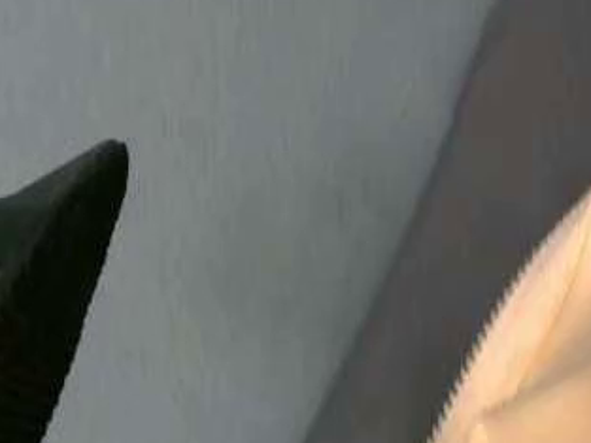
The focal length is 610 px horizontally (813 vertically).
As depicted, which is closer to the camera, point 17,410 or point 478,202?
point 17,410

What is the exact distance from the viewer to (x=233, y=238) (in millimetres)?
287

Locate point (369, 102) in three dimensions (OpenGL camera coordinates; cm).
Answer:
(3.7, 4.5, -30.4)

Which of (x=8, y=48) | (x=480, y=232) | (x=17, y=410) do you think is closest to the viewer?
(x=17, y=410)

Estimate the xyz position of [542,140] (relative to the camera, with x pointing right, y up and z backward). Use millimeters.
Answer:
(107, 26, -260)

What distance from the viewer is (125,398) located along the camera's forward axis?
0.926 feet

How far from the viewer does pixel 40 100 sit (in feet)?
0.760

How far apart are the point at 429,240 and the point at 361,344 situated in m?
0.057

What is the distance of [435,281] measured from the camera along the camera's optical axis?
0.287 meters

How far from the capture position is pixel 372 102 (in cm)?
30.5

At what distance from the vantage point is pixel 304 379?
33.0 cm

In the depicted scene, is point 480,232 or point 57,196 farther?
point 480,232

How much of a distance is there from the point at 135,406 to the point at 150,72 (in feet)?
0.377

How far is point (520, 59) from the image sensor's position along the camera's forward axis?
0.950 ft

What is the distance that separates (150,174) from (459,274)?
13.9 centimetres

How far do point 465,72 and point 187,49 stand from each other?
0.153 metres

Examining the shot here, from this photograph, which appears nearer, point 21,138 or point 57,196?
point 57,196

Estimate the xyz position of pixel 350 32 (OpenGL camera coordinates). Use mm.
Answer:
(26, 67, -288)

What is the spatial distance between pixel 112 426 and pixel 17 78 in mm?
124

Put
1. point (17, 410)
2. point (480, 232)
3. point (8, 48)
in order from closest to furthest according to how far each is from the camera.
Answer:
point (17, 410) → point (8, 48) → point (480, 232)

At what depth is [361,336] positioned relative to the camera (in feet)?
1.076

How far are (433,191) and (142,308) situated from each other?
148 mm

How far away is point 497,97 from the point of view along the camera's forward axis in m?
0.293
